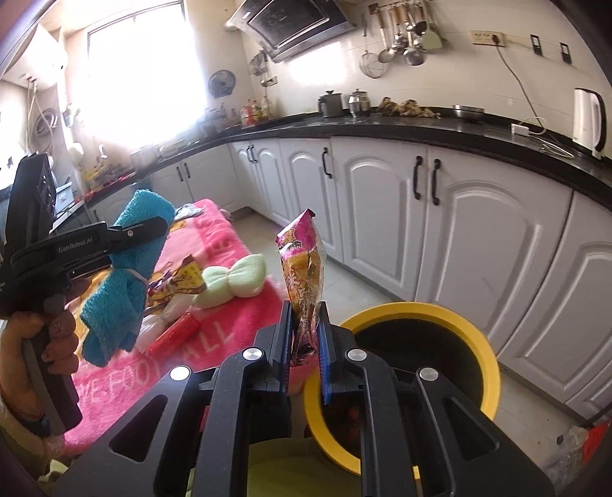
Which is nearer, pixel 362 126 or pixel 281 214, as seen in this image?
pixel 362 126

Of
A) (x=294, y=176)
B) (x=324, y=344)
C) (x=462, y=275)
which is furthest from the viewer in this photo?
(x=294, y=176)

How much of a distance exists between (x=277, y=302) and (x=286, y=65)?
6.493ft

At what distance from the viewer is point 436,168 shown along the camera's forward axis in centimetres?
50.1

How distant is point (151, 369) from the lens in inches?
10.08

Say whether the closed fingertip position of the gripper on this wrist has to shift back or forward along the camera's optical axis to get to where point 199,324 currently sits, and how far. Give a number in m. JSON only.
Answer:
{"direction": "forward", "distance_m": 0.182}

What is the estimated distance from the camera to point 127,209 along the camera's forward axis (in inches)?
6.70

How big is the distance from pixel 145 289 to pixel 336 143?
786 millimetres

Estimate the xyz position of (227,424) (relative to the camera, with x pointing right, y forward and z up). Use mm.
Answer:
(-20, 46, -45)

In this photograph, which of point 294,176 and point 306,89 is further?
point 306,89

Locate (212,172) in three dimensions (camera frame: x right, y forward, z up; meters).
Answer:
(-0.739, 1.721, 0.634)

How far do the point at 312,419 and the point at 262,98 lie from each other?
94.76 inches

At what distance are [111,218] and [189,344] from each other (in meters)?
1.72

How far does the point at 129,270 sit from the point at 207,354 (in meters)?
0.18

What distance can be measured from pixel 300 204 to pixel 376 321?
0.96 metres

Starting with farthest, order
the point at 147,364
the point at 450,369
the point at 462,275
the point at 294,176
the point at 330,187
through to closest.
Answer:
the point at 294,176
the point at 330,187
the point at 462,275
the point at 450,369
the point at 147,364

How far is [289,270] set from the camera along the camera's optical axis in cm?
11.8

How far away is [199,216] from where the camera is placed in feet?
2.33

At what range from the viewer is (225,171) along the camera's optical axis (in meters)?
1.78

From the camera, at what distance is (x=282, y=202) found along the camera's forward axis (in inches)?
54.94

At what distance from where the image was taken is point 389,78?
931 mm

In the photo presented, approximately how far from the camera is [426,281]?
2.346 feet

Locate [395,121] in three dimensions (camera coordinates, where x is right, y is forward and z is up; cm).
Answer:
(29.7, 63.7, 42.5)

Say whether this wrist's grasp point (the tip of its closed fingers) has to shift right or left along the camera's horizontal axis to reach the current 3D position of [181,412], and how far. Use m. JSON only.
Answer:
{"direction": "left", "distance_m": 0.036}

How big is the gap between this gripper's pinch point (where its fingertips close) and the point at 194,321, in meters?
0.25

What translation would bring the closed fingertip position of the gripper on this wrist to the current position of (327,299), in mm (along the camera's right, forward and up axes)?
(113, 971, -192)

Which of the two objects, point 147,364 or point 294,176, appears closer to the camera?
point 147,364
